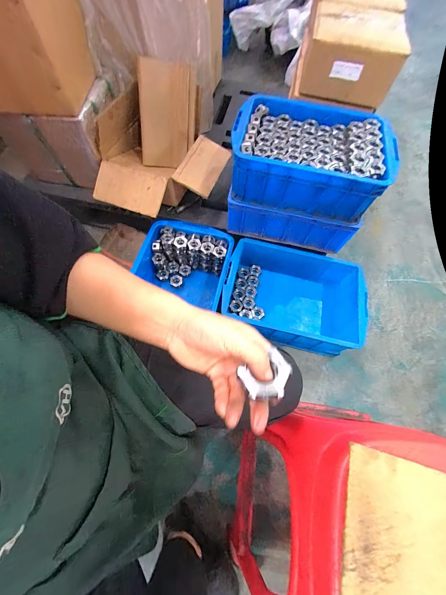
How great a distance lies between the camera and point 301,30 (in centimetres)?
163.6

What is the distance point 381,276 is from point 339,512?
0.975 metres

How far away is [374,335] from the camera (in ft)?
2.959

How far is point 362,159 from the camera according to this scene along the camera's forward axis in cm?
62.2

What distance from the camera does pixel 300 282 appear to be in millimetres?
1001

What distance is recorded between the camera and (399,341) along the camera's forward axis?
88.7 centimetres

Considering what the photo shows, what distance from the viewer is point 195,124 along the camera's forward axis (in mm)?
939

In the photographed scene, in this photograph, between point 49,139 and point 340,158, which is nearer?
point 340,158

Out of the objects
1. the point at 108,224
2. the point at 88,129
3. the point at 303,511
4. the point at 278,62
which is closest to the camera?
the point at 303,511

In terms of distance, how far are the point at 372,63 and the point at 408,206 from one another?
0.760 metres

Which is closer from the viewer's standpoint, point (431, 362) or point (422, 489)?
point (422, 489)

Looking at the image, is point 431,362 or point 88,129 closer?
point 88,129

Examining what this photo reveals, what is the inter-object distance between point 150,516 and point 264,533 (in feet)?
1.410

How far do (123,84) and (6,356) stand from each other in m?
1.185

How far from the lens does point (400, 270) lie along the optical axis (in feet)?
3.391

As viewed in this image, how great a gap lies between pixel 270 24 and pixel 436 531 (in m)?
2.745

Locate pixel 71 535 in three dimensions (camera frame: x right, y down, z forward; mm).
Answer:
(-170, 268, 267)

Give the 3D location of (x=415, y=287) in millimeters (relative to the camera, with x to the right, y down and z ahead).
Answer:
(807, -43, 999)

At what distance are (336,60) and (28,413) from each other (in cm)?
101.6

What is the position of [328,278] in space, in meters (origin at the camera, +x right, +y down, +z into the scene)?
(0.405, -0.074, 0.915)

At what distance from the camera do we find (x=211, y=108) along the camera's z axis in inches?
42.51

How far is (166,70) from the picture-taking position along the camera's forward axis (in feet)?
2.555

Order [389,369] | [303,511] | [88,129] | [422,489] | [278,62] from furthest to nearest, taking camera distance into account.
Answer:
[278,62]
[389,369]
[88,129]
[303,511]
[422,489]
